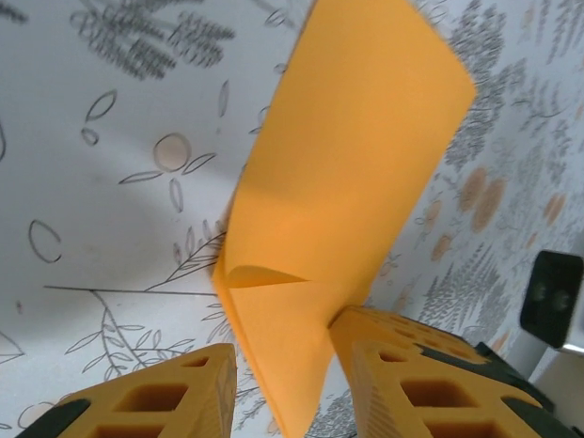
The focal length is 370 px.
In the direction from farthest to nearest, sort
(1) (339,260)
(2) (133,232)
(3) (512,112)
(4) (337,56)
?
(3) (512,112)
(1) (339,260)
(4) (337,56)
(2) (133,232)

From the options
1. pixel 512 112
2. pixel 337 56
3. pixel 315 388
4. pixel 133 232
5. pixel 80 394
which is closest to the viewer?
pixel 80 394

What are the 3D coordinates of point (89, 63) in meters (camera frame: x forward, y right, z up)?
(0.071, -0.039, 0.030)

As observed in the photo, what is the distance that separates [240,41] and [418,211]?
0.429 feet

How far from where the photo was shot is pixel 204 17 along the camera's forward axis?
82 millimetres

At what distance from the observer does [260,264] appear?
0.124 meters

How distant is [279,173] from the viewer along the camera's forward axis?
115 millimetres

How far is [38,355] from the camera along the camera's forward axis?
0.287 ft

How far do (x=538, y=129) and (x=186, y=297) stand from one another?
264 mm

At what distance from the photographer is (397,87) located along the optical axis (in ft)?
0.441

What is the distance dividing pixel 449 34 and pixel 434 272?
0.471 feet

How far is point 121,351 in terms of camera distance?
0.338 ft

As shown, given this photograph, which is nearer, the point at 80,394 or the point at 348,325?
the point at 80,394

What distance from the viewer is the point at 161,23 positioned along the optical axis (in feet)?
0.250

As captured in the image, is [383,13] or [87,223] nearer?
[87,223]

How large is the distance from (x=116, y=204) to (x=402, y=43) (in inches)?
4.16

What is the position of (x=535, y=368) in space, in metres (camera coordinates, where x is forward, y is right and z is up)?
(0.652, 0.429, -0.265)

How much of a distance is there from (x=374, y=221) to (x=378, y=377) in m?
0.096

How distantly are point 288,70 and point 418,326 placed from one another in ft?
0.450

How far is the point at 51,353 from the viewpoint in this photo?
89mm

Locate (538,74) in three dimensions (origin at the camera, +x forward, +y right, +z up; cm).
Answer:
(21.9, 14.5, 8.5)

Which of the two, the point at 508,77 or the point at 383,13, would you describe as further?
the point at 508,77

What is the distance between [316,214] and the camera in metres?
0.133
